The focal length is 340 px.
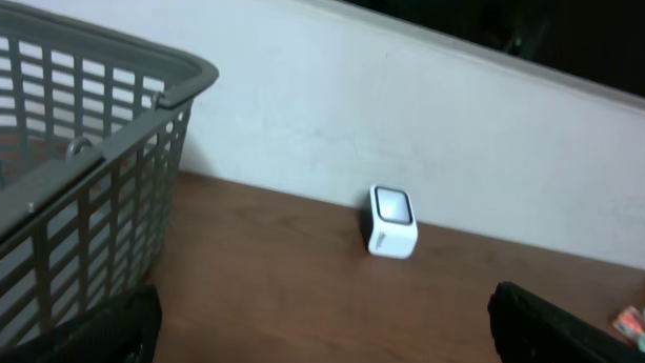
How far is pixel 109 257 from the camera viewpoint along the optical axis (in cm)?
27.9

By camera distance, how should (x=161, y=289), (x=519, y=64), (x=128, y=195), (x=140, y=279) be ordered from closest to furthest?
(x=128, y=195) < (x=140, y=279) < (x=161, y=289) < (x=519, y=64)

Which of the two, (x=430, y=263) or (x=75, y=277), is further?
(x=430, y=263)

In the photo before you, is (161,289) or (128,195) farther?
(161,289)

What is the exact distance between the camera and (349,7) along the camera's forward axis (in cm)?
57.1

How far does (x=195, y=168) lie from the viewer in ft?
2.276

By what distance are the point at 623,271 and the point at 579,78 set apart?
20.21 inches

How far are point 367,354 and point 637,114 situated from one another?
703mm

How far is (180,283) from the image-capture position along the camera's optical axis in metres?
0.460

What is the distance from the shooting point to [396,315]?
1.687 feet

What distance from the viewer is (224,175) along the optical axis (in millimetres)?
704

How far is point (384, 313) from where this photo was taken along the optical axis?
20.16 inches

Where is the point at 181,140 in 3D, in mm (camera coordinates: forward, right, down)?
(368, -152, -44)

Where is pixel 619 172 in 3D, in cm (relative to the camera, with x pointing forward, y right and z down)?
(73.1, 64.1, -2.0)

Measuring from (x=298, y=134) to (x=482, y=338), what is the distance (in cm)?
46.6

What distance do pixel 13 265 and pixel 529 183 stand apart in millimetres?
831

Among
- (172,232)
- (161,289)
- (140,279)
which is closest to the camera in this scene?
(140,279)

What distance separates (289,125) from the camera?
0.656m

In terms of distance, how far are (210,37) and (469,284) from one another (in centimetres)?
63.3

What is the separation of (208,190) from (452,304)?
48.1 centimetres

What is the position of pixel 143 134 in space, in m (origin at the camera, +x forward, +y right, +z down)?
(0.230, -0.121, -0.032)

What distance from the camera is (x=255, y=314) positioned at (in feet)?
1.477

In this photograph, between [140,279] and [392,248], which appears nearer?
[140,279]
